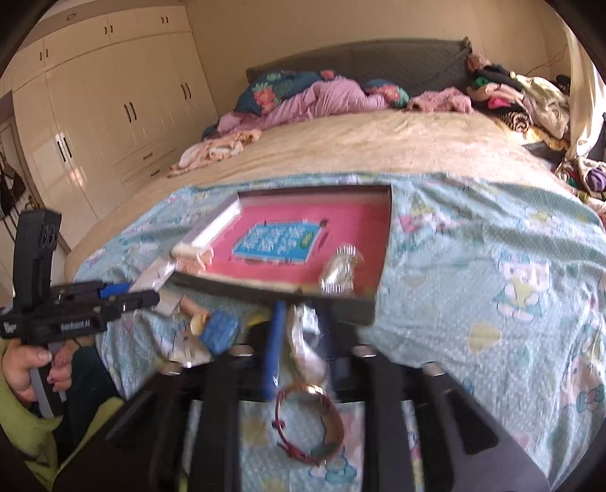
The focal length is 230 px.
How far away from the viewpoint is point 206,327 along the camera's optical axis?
224 mm

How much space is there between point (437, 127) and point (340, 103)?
2.432ft

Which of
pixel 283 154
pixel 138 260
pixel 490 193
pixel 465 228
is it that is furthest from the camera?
pixel 283 154

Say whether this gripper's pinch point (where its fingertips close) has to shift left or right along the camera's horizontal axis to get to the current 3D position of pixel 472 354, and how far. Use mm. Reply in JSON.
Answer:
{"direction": "right", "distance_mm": 146}

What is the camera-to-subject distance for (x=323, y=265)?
0.911 feet

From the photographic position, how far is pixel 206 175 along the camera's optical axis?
817 mm

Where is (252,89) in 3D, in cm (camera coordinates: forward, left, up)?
(123.1, 31.3, 103.2)

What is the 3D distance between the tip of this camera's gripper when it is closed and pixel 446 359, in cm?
13.6

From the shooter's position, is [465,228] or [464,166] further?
[464,166]

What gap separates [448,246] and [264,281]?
0.234 metres

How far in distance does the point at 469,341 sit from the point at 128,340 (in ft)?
1.387

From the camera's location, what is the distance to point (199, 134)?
241.2cm

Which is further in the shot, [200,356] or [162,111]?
[162,111]

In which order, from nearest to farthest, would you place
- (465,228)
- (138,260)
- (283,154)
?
1. (465,228)
2. (138,260)
3. (283,154)

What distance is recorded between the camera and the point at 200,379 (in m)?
0.066

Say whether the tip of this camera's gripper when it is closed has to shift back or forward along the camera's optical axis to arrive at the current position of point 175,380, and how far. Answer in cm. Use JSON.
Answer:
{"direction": "back", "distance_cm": 6.7}

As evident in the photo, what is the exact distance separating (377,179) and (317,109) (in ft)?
3.869

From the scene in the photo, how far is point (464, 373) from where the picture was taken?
135 mm

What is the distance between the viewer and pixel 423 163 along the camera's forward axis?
0.478 metres

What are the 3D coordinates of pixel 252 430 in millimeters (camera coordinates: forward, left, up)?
(149, 41, -153)

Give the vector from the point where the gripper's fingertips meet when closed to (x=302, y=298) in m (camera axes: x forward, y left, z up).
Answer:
(0.077, 0.000, -0.009)

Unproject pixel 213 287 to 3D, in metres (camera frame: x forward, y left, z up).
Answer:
(0.262, 0.105, -0.046)

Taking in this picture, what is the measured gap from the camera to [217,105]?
2.482 metres

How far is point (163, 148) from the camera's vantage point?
2022 mm

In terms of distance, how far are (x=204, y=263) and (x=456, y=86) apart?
6.847ft

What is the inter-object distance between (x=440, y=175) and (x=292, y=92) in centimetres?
129.8

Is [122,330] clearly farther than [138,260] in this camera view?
No
